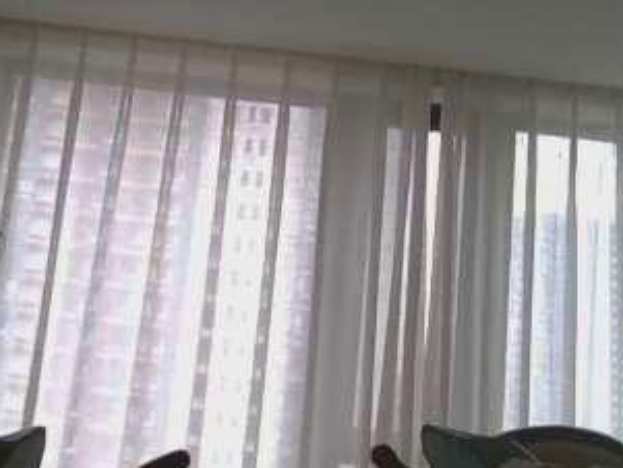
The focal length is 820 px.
Query: i need the depth for the spot at pixel (79, 164)
Result: 9.3 feet
Query: Compute the norm of the vector from the spot at pixel (241, 206) to the spot at pixel (485, 185).
Result: 2.9 feet
Query: How far away does the spot at pixel (499, 394) sit from the point where this was shot?
Result: 9.5 feet
